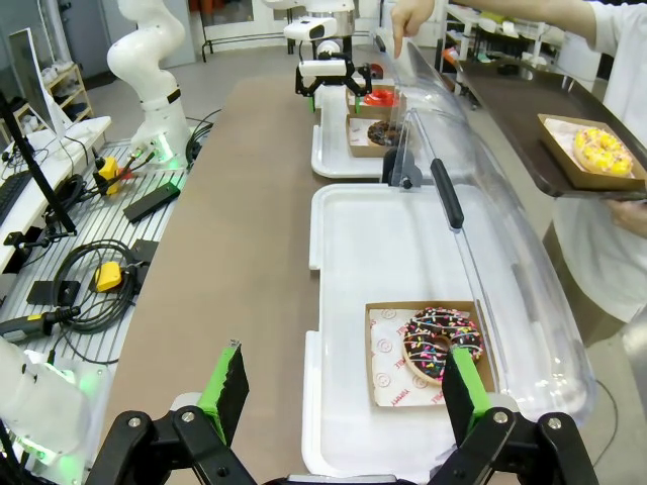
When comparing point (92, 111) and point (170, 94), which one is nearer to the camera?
point (170, 94)

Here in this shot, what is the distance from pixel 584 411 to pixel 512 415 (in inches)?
9.39

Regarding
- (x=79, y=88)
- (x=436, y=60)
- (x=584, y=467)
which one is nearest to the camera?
(x=584, y=467)

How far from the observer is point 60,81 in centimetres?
270.0

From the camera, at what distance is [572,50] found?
2.119 m

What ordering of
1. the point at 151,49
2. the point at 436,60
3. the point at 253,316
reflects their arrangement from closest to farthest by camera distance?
the point at 253,316 → the point at 151,49 → the point at 436,60

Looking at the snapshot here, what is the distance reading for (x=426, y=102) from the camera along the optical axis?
1.620 ft

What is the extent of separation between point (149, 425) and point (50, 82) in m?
3.702

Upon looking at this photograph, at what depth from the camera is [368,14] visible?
3669 millimetres

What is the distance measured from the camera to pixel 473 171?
0.364 meters

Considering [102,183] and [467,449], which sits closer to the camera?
[467,449]

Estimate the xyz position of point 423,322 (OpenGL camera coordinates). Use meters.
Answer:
(0.113, -0.082, -0.404)

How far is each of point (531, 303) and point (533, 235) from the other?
0.288 ft

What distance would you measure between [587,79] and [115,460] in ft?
11.261

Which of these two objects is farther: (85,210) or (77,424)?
(85,210)

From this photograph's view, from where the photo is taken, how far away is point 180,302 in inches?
19.07

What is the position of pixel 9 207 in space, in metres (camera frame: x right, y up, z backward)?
(-0.928, 0.128, -0.782)

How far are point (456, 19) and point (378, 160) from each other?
337.1 cm

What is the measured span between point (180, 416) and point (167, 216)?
0.824 metres

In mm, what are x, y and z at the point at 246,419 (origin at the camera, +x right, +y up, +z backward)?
(-88, -190, -376)

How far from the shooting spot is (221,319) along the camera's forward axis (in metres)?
0.467

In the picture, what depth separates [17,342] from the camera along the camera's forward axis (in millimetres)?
571

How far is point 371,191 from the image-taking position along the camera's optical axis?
596 millimetres
